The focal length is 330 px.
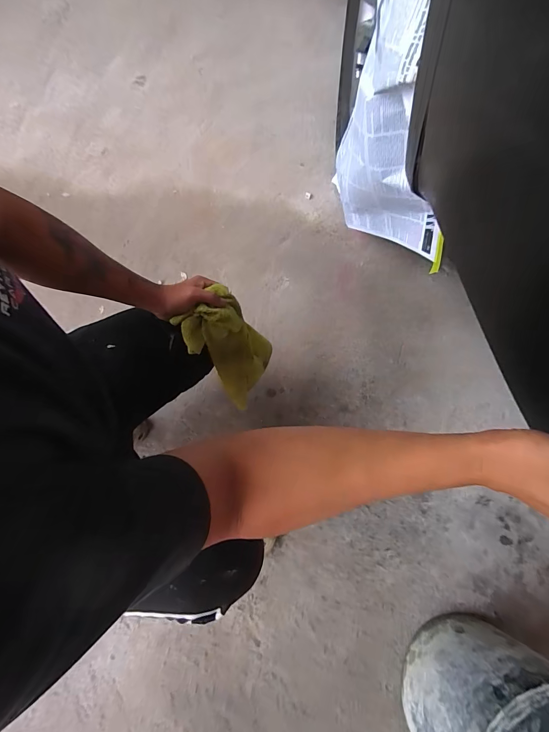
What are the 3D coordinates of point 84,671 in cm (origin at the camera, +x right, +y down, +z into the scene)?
(-37.6, 60.6, 65.8)

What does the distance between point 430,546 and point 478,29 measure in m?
0.91

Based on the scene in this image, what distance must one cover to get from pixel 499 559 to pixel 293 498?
0.72m

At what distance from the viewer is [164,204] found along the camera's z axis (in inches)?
39.25

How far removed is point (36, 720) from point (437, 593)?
82.6 cm

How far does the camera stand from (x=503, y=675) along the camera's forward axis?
1.520 ft

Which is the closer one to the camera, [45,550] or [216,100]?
[45,550]

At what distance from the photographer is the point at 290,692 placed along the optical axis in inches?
25.55

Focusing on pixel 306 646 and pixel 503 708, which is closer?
pixel 503 708

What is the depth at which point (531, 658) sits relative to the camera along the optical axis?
19.37 inches

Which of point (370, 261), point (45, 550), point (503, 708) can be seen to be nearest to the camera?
point (45, 550)

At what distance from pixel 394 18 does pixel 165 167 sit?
78.5 centimetres

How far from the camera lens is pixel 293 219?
3.281ft

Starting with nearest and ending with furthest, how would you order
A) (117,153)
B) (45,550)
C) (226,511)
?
(45,550) → (226,511) → (117,153)

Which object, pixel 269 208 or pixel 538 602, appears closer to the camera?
pixel 538 602

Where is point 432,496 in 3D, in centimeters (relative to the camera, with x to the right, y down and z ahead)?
(36.5, 30.1, 75.5)

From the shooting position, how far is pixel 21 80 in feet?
3.56

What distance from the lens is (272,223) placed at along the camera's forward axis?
3.247 feet

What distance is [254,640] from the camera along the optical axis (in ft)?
2.23

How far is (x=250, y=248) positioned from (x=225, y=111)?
0.56 meters

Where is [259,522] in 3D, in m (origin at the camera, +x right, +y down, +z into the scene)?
(-0.012, 0.129, 0.272)

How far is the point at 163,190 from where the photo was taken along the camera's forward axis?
3.328 feet

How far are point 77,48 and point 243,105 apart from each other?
25.38 inches
